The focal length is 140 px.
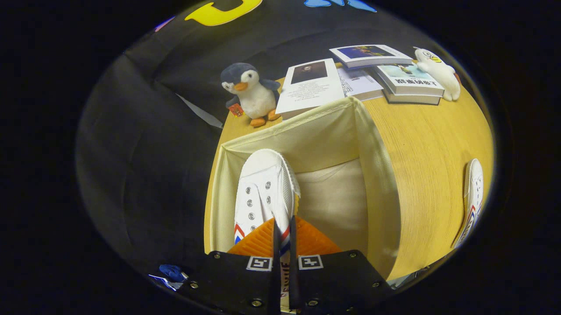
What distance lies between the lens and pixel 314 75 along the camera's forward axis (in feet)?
1.097

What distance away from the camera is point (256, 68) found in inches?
21.51

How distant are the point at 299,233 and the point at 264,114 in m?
0.407

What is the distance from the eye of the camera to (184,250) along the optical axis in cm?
53.4

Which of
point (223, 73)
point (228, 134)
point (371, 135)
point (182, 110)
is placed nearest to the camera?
point (371, 135)

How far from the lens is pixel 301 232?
0.352 feet

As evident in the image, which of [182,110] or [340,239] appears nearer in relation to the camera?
[340,239]

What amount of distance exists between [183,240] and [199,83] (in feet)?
3.498

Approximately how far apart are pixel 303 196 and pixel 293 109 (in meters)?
0.225

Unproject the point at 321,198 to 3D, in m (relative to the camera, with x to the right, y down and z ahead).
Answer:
(0.076, 0.084, 0.280)

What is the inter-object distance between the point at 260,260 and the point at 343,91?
1.133 feet

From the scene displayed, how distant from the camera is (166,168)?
0.590 m

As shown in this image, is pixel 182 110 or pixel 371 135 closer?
pixel 371 135

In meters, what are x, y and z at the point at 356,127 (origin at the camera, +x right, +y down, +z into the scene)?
(0.091, -0.052, 0.160)

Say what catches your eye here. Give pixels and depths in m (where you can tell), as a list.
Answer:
- white canvas shoe (263, 193): 0.149 m
- white plush toy (440, 72)
- open fabric storage box (377, 175)
- plush penguin (251, 93): 0.350 m

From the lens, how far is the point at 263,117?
46.0 centimetres

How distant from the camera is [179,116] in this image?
2.186ft

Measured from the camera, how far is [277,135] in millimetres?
180
